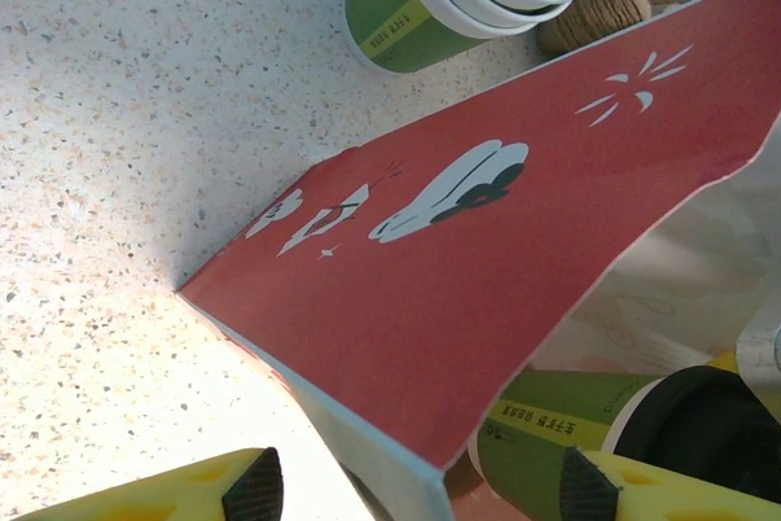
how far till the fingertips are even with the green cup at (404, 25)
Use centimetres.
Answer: Close to 21.7 centimetres.
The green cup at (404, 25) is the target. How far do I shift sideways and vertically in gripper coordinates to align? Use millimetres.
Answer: Move the gripper 10 millimetres left and 77 millimetres up.
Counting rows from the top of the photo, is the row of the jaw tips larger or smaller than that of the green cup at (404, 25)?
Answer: The row number is larger for the jaw tips.
